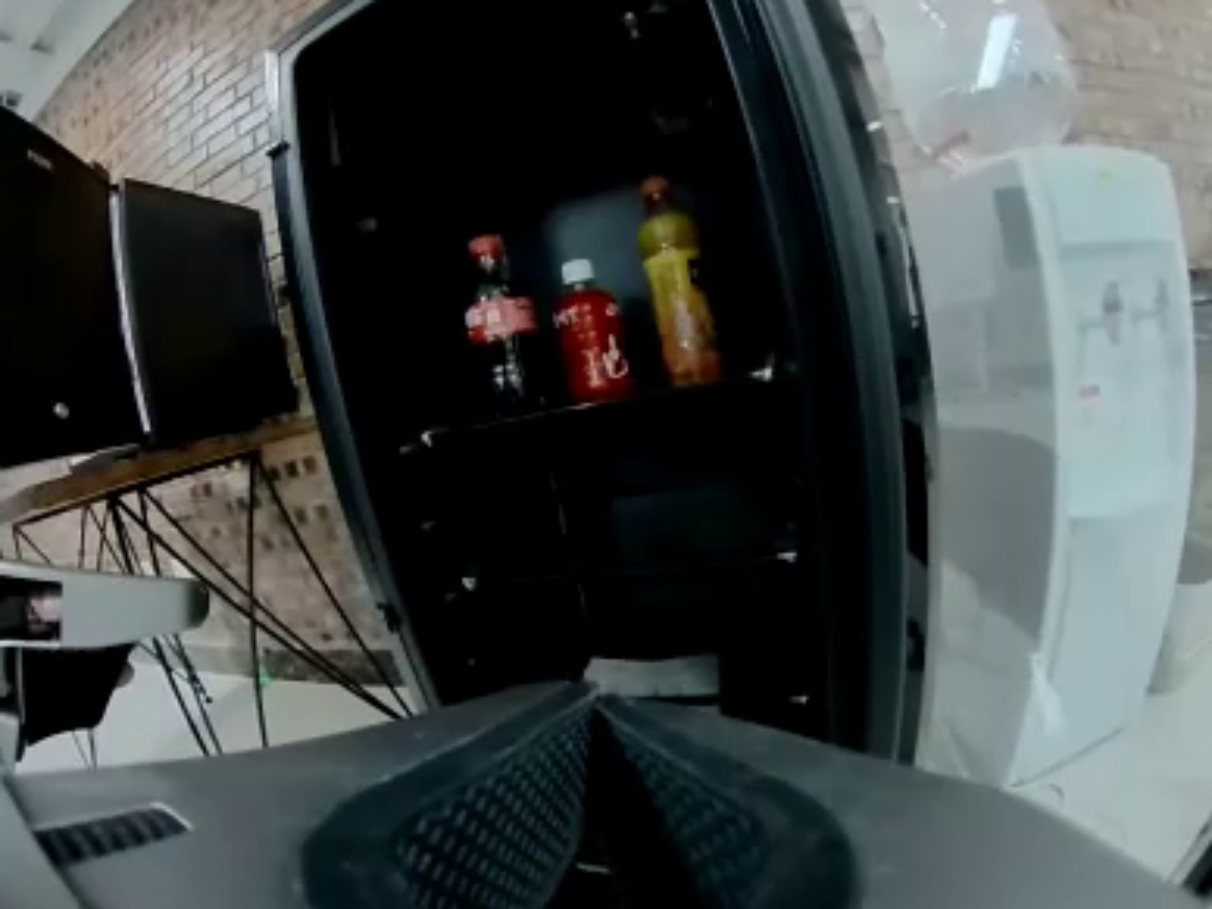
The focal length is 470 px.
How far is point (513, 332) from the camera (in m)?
0.388
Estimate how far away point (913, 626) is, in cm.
20.6
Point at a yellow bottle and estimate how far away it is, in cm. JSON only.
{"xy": [670, 251], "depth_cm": 45.2}
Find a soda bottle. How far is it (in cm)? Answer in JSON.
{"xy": [498, 317], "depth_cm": 38.0}
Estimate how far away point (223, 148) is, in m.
0.888
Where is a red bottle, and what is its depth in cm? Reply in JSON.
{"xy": [588, 310], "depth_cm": 44.5}
